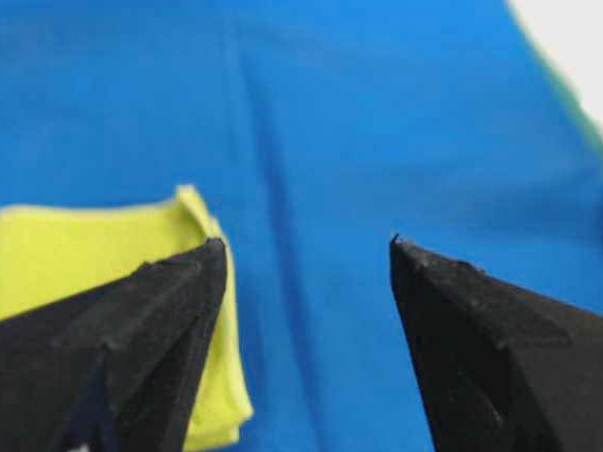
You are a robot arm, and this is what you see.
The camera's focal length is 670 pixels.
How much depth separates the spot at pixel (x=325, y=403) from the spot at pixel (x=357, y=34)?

About 184 millimeters

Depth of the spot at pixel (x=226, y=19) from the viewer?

About 556 millimeters

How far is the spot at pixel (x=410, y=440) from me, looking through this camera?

About 366 millimeters

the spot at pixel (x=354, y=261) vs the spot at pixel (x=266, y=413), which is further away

The spot at pixel (x=354, y=261)

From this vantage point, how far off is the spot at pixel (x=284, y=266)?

About 424 millimeters

